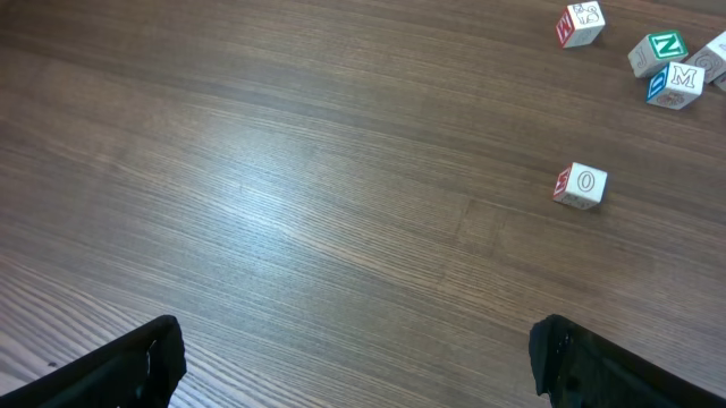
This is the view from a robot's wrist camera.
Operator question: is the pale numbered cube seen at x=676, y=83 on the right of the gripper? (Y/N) Y
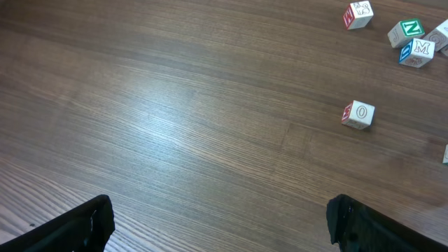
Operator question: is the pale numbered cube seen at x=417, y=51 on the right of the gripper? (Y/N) Y
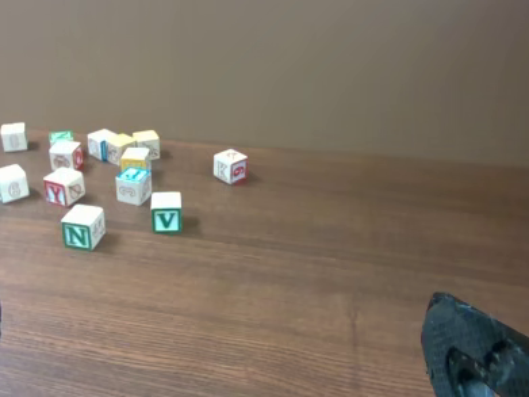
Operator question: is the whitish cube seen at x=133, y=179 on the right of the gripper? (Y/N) N
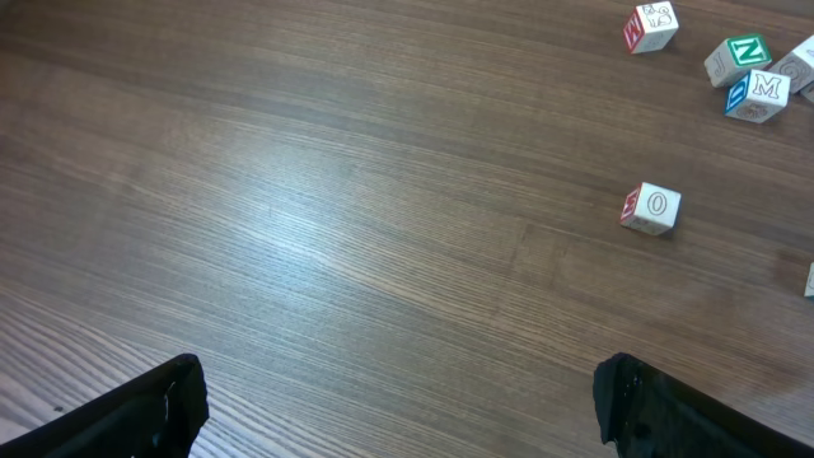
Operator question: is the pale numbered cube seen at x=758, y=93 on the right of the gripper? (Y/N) Y
